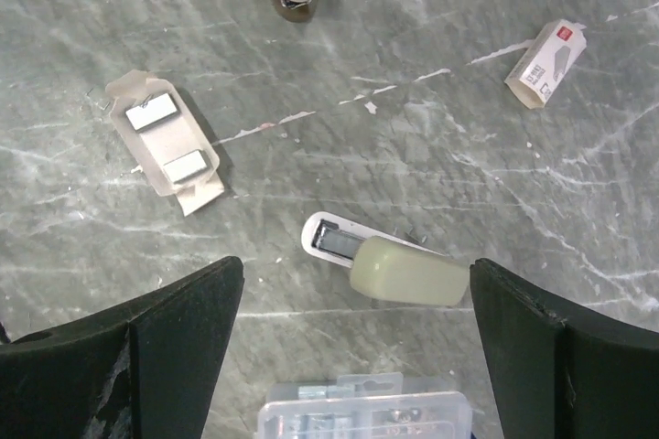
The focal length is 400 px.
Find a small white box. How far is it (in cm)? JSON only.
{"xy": [534, 77], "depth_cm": 26.8}
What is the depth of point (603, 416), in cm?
6.6
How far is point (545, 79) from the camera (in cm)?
26.9
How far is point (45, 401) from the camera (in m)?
0.059
